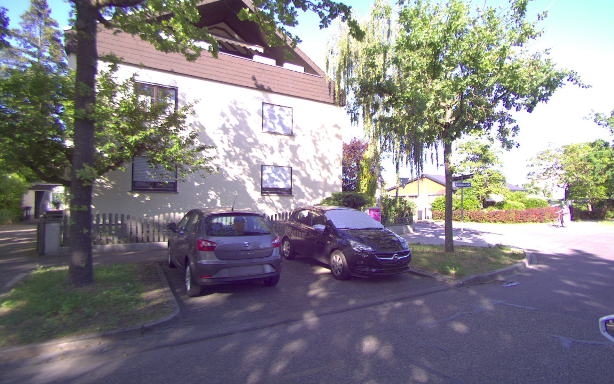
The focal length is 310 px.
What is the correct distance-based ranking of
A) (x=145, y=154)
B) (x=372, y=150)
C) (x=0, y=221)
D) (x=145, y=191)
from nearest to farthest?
(x=145, y=154) < (x=145, y=191) < (x=372, y=150) < (x=0, y=221)

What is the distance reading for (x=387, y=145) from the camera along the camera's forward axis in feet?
51.4

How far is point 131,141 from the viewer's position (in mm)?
8878

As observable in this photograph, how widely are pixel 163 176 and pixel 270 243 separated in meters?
8.46

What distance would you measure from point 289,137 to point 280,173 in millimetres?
1736

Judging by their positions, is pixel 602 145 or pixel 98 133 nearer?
pixel 98 133

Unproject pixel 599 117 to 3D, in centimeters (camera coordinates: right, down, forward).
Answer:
(2393, -609, 2602)

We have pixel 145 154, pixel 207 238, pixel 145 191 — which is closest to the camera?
pixel 207 238

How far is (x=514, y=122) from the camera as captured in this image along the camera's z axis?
1033cm

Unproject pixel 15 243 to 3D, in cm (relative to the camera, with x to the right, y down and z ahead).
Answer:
(-920, 147, 985)

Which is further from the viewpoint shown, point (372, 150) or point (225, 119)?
point (372, 150)

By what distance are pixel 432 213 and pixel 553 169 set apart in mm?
20343

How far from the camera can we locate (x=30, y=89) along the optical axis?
313 inches

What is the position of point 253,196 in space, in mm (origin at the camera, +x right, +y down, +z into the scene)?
(-2522, 102, 14112)

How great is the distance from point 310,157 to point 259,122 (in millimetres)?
3021

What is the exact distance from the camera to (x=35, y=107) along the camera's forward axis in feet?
29.2

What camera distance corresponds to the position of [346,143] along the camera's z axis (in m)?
22.7

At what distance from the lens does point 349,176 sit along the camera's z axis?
982 inches

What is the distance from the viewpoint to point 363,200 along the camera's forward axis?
13539mm

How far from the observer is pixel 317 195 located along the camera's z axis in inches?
623

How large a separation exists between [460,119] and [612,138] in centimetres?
2578

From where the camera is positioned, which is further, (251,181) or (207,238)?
(251,181)

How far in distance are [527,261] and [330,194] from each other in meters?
8.00
